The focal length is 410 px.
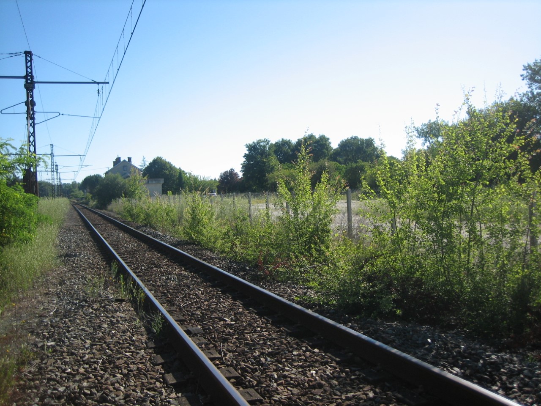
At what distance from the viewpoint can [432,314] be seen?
18.7 feet

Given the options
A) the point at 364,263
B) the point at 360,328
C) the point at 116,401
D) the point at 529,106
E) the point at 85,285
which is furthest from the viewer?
the point at 529,106

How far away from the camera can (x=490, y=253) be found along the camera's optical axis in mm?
5645

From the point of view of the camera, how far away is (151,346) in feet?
16.5

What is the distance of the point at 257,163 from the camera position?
76.1m

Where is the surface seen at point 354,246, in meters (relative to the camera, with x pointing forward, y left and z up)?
(7.52, -1.54, -0.80)

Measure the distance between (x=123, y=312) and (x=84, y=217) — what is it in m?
30.9

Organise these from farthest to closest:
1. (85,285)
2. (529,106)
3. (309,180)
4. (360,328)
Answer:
(529,106) > (309,180) > (85,285) > (360,328)

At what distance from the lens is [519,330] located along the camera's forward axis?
189 inches

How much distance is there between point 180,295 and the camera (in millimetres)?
7559

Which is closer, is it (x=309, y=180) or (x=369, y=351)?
(x=369, y=351)

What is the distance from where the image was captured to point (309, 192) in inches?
401

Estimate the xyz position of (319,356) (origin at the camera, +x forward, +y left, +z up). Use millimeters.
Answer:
(4504, -537, -1689)

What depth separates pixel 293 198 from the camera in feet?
34.0

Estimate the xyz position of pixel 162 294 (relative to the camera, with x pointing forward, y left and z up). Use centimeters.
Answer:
(770, 204, -173)

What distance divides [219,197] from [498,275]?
16.8 m

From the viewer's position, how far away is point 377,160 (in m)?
8.29

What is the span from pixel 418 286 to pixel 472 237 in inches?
42.6

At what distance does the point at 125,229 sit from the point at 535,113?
2205 centimetres

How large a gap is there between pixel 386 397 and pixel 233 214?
1537 cm

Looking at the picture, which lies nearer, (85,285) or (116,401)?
(116,401)

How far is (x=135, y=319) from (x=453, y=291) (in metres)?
4.67

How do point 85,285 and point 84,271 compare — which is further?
point 84,271
